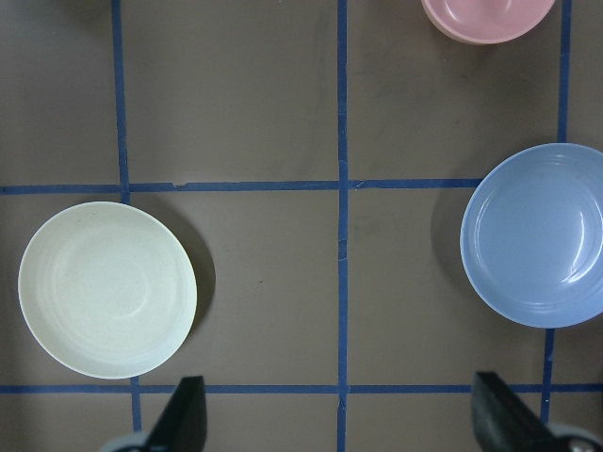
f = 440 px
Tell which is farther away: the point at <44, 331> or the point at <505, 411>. The point at <44, 331>
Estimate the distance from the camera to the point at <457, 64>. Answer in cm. Approx. 47.2 cm
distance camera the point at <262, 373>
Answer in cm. Approx. 51.6 cm
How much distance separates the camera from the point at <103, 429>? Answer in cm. Approx. 52.9 cm
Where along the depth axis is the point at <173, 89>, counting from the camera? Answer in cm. Approx. 48.3 cm
